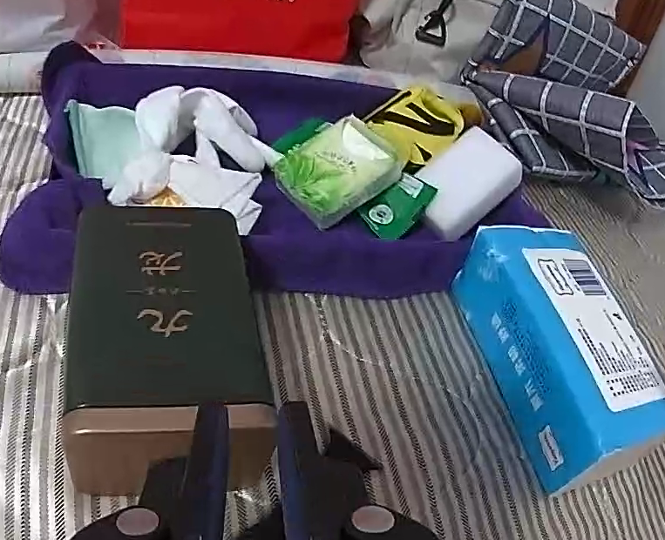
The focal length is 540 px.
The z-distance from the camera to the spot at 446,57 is 53.5 cm.
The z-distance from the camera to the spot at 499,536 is 24.4 cm.
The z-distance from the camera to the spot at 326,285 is 31.5 cm.
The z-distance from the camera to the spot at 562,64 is 55.1 cm.
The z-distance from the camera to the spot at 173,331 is 19.8 cm.
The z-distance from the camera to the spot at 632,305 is 42.1 cm.
